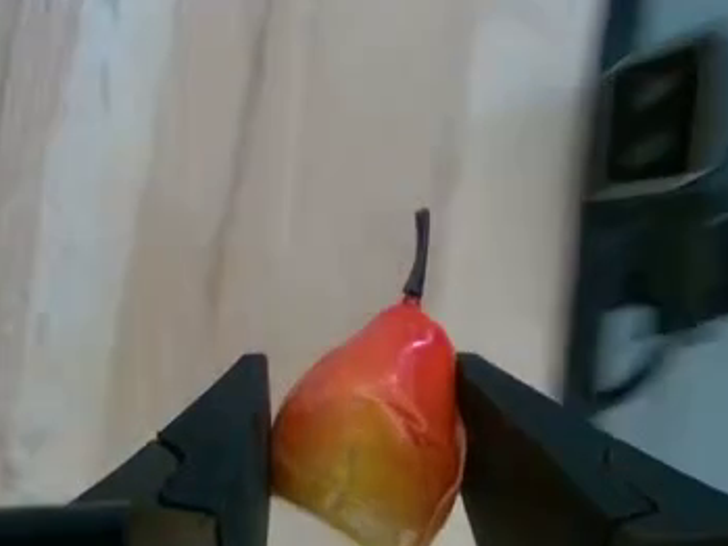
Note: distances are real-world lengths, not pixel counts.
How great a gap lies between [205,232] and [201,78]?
1.70 inches

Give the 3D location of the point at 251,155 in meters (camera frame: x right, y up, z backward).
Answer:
(-0.032, 0.033, -0.187)

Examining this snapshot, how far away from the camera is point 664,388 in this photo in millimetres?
229

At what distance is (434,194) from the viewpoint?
20.5 cm

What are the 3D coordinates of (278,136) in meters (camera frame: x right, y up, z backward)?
(-0.025, 0.039, -0.190)

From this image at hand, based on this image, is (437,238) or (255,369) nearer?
(255,369)

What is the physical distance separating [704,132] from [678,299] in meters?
0.05

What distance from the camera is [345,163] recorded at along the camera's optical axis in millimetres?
196

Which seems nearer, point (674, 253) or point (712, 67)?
point (712, 67)

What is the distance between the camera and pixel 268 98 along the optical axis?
7.46 inches

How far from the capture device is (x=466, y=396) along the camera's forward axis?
0.326ft

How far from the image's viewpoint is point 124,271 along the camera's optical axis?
0.17 metres

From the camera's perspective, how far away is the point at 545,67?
219 mm

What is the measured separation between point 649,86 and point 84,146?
163mm

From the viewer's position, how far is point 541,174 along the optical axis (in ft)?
0.71

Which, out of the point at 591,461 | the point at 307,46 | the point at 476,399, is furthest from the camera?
the point at 307,46

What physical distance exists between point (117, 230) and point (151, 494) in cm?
12.7

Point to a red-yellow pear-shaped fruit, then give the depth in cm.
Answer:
(364, 432), 9.0 cm
